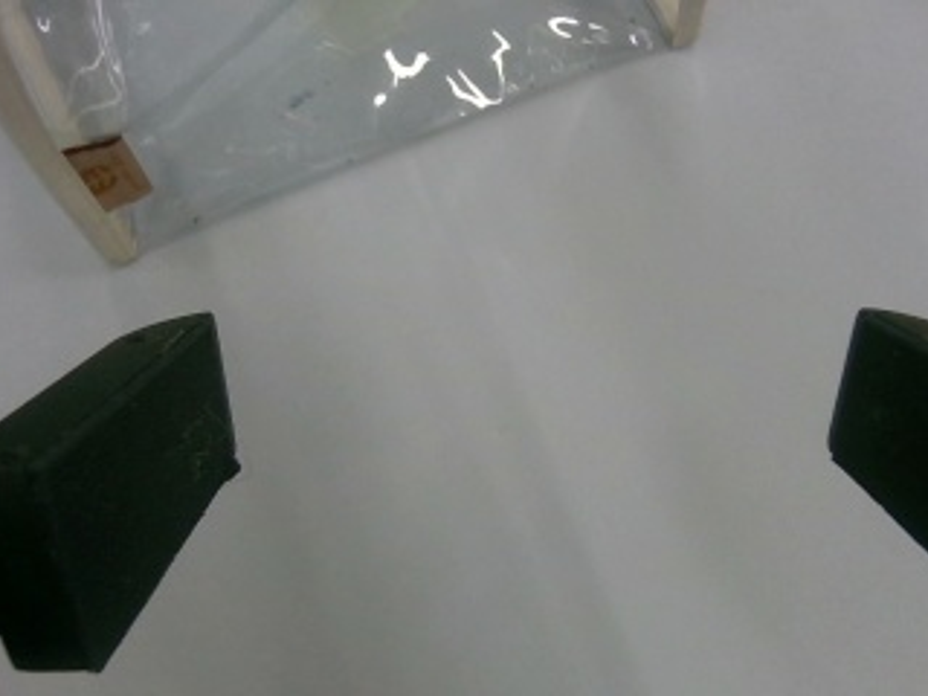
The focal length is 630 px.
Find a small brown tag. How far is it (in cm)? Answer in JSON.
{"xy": [105, 163], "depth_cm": 20.3}
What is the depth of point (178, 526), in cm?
7.5
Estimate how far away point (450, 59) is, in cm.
25.8
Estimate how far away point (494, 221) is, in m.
0.250
